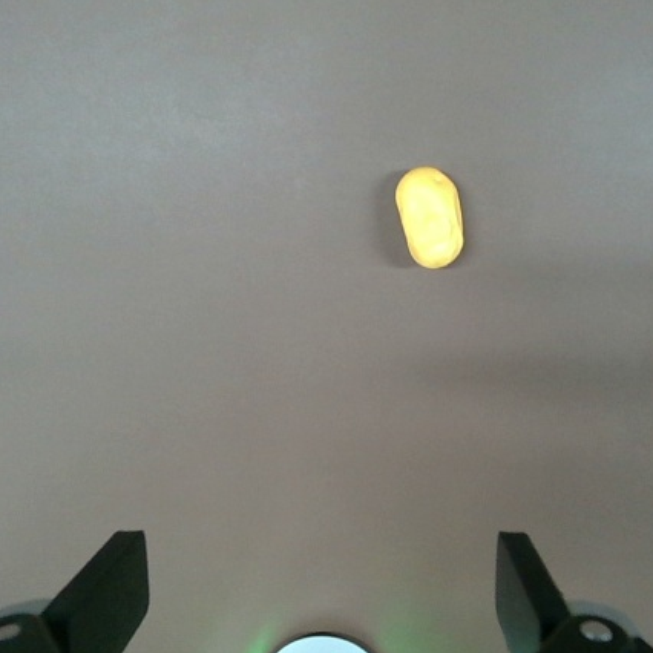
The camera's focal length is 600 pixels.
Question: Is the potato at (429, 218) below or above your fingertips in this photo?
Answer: Above.

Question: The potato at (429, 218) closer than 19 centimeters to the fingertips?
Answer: Nope.

